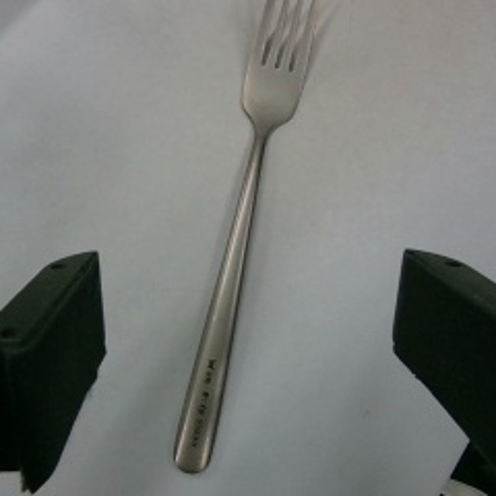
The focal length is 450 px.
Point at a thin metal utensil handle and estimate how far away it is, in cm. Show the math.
Position in the image: (201, 412)
Endpoints: (188, 472), (256, 133)
Size in the image = √((256 - 188)² + (472 - 133)²) = 346 px
True size ≈ 12.9 cm
Distance from the camera = focal length × true size / size in the image = 450 × 12.9 / 346 = 16.8 cm
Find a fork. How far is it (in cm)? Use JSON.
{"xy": [284, 46], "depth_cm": 19.2}
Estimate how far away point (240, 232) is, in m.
0.173
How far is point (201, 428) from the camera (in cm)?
15.6
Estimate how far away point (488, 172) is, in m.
0.182
